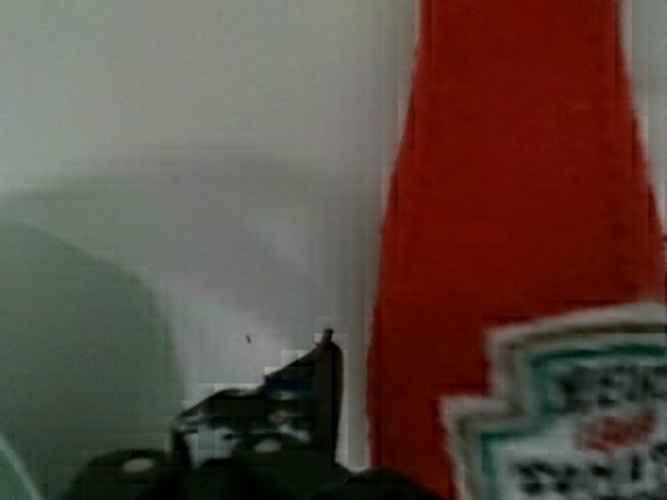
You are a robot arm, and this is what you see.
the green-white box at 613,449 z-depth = No green-white box in this image
